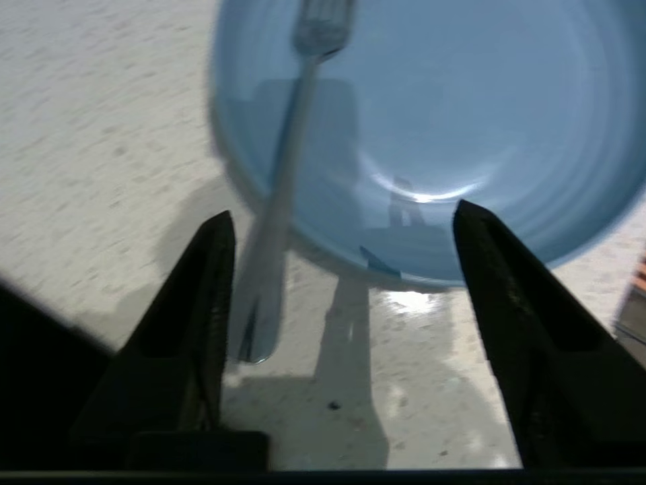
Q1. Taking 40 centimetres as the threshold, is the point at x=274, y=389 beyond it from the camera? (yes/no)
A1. No.

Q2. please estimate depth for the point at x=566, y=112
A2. 19.0 centimetres.

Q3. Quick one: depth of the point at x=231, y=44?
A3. 18.3 centimetres.

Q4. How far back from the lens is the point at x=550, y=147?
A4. 18.8 centimetres.

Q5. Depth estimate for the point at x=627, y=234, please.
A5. 19.4 centimetres.

